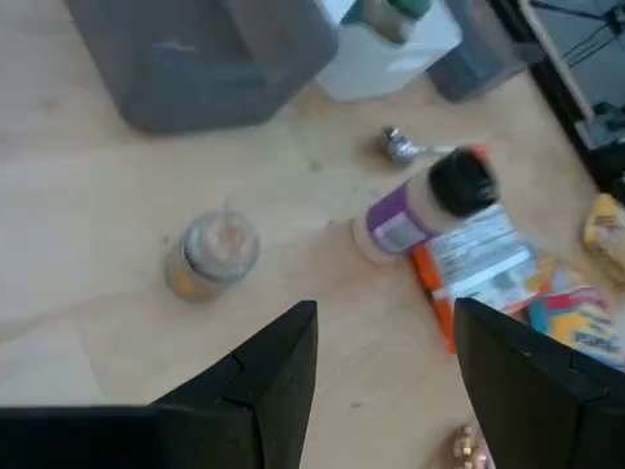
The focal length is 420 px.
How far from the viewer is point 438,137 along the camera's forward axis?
45.2 cm

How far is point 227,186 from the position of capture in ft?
0.974

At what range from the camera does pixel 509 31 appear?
687mm

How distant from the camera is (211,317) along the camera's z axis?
0.257m

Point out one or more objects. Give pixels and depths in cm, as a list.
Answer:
- small jar [212, 252]: 21.4 cm

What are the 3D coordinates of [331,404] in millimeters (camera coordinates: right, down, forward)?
(13, 111, 274)

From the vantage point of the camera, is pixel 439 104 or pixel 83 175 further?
pixel 439 104

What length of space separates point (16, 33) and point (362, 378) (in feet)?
1.004

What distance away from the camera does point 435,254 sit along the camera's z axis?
34.0 centimetres

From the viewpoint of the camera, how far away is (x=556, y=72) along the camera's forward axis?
2.280 feet

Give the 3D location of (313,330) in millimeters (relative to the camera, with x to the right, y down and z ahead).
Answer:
(0, 22, 96)

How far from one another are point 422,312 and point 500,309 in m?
0.070

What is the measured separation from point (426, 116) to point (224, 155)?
25.3 cm

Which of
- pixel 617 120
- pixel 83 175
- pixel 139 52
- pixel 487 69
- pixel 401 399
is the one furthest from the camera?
pixel 617 120

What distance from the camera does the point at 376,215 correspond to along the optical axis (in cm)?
31.1

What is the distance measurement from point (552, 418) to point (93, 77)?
30.6 cm

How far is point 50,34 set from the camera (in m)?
0.273

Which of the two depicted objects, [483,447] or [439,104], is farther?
[439,104]
